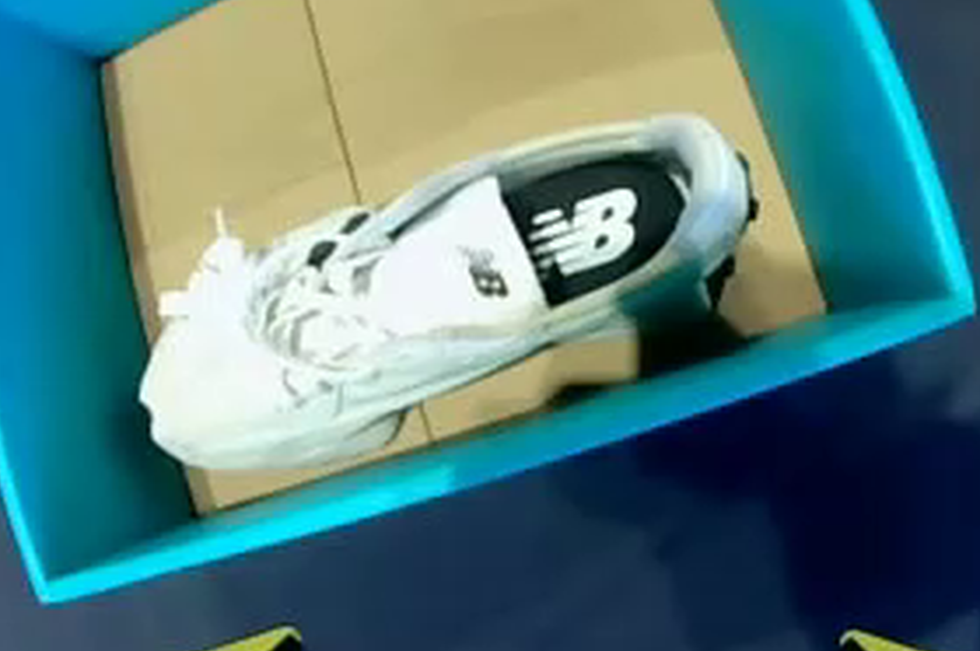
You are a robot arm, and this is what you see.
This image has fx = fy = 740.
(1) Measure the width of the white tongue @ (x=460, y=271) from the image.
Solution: approximately 4.5 cm
